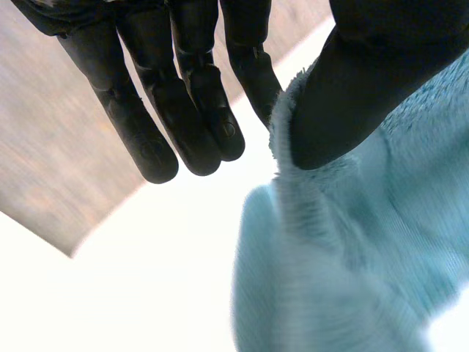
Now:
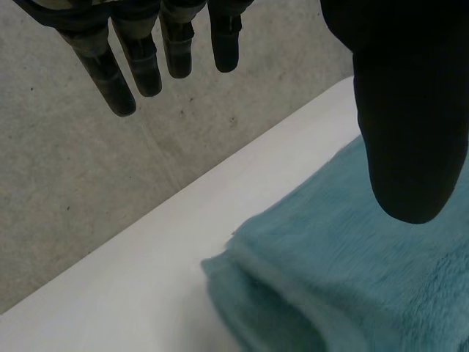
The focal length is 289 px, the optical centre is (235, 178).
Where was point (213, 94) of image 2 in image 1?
out of view
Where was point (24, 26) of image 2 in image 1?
out of view
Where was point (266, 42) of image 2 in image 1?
out of view
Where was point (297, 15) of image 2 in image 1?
out of view
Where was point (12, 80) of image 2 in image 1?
out of view
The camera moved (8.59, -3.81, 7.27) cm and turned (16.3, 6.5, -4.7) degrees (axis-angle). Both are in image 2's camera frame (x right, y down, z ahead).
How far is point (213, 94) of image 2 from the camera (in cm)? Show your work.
In image 1: out of view, so can't triangulate
Estimated depth ~ 70.0 cm
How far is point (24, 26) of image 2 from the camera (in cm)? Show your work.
In image 1: out of view, so can't triangulate
Estimated depth ~ 50.7 cm
